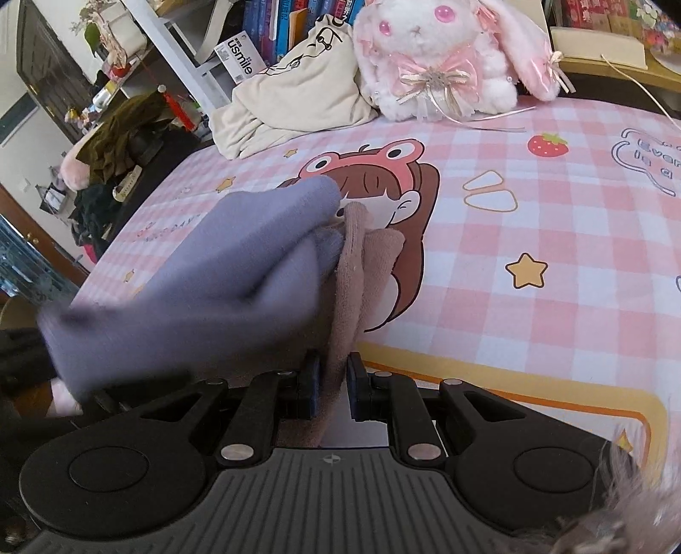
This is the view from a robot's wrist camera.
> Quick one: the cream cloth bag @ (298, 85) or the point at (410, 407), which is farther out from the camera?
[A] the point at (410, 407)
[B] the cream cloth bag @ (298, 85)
[B] the cream cloth bag @ (298, 85)
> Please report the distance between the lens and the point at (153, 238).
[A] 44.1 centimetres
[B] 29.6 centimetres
[A] 44.1 centimetres
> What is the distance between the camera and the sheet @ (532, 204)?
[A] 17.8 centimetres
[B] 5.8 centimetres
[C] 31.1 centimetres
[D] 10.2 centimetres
[A] 17.8 centimetres
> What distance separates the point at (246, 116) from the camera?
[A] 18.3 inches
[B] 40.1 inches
[A] 18.3 inches
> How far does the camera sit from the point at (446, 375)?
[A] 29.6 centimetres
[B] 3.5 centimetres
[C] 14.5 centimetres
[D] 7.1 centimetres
[C] 14.5 centimetres
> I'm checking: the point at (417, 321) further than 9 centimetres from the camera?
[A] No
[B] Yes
[B] Yes
